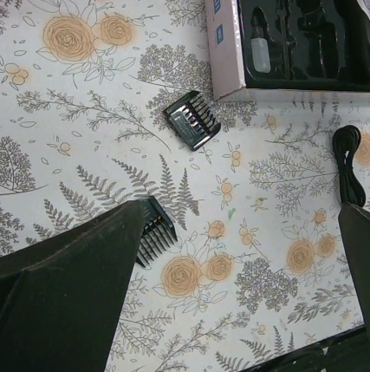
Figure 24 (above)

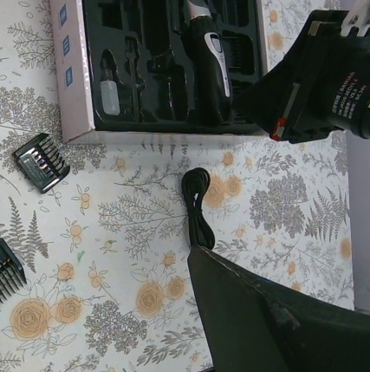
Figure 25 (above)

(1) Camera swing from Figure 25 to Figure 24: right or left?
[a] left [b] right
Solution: a
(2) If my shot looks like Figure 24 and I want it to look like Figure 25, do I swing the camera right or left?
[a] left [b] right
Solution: b
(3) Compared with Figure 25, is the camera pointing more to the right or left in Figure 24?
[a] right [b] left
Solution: b
